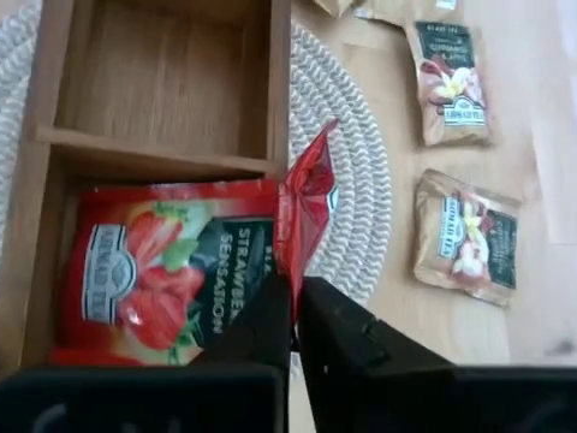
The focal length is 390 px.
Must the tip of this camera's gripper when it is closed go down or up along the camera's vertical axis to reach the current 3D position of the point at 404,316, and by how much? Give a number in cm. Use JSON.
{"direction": "down", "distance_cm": 3.3}

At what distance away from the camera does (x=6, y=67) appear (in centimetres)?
14.9

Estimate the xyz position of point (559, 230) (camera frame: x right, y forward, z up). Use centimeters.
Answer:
(17.4, 26.6, -0.9)

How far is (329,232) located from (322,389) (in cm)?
12.2

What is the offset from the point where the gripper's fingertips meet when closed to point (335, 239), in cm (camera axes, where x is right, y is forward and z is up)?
(2.2, 8.8, 0.7)

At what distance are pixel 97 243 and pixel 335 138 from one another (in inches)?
5.09

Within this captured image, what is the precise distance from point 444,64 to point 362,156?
0.081 meters

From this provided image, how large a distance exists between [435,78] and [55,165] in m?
0.204

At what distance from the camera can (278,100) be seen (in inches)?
5.51

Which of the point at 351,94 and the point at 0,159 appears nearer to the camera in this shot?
the point at 0,159

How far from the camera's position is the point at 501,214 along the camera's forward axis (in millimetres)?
241

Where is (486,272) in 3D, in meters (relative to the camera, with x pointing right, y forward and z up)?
(0.109, 0.225, -0.031)

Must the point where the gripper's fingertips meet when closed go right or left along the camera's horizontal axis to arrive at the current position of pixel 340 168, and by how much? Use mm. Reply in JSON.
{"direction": "right", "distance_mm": 26}

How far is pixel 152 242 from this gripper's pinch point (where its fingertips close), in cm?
4.9

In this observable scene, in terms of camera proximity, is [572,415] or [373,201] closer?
[572,415]

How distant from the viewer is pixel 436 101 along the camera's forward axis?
0.228 metres

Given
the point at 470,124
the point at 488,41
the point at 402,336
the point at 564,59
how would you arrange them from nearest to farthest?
1. the point at 402,336
2. the point at 470,124
3. the point at 488,41
4. the point at 564,59

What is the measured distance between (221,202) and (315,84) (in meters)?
0.107

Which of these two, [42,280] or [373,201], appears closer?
[42,280]

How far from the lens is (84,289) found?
12.2cm

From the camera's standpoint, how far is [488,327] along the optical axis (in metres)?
0.228

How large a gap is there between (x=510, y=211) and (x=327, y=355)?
21.5cm

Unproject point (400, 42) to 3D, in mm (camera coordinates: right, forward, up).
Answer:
(66, 237, 103)

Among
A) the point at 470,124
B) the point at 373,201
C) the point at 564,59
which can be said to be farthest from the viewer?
the point at 564,59

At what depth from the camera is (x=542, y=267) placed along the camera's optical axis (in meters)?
0.254

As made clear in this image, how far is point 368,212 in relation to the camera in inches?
8.18

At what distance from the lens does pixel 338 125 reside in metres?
0.206
